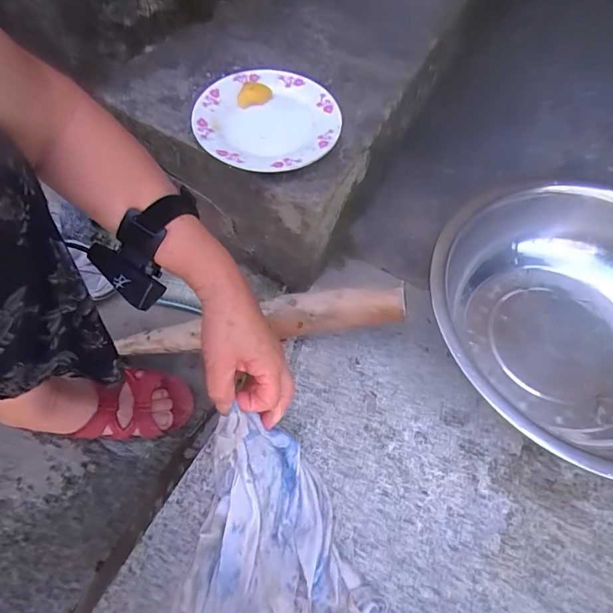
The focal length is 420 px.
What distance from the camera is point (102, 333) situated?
41.4 centimetres

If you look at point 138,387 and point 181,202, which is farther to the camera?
point 138,387

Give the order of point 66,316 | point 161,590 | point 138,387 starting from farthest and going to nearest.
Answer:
point 138,387
point 161,590
point 66,316

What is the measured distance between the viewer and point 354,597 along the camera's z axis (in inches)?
16.79

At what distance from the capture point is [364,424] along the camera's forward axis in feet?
1.708

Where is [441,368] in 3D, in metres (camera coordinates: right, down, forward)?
(0.176, 0.081, 0.550)

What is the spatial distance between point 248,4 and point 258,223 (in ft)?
1.198

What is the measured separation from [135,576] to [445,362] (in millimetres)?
433

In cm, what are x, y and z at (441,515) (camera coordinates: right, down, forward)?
(15.1, 23.4, 47.4)

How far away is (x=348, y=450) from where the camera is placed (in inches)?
19.93

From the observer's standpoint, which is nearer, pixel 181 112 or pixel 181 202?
pixel 181 202

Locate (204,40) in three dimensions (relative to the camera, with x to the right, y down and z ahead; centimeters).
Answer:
(-14.6, -38.1, 60.5)

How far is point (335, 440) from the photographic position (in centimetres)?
51.2

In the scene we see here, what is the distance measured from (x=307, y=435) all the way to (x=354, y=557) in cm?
13.6

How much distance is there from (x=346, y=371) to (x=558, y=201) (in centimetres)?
35.8

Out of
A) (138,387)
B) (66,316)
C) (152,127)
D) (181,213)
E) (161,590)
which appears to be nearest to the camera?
(181,213)

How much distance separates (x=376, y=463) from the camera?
499 millimetres

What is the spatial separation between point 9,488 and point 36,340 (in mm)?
297

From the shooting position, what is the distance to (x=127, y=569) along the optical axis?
45.0 cm

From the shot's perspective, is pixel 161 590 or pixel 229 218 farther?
pixel 229 218

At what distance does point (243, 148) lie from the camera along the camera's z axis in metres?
0.490

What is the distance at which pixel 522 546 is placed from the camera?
0.460 metres

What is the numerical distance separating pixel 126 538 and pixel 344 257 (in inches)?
18.41
